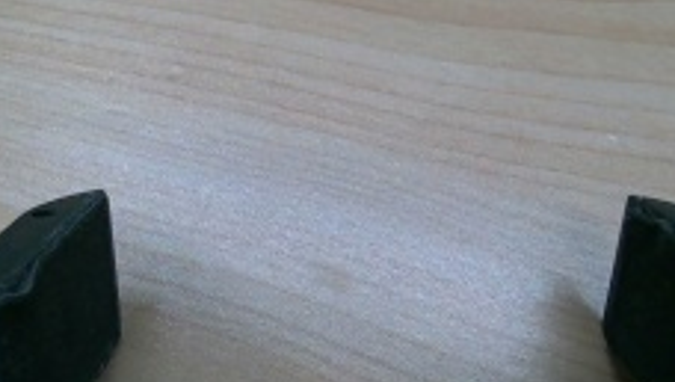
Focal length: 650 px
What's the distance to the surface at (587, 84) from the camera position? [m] 0.127 m
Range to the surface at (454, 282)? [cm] 10.6 cm
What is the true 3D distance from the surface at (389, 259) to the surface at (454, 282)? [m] 0.011 m
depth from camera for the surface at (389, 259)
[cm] 10.7 cm
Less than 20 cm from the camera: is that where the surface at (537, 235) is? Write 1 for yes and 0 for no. 1
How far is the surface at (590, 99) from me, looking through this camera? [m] 0.125 m
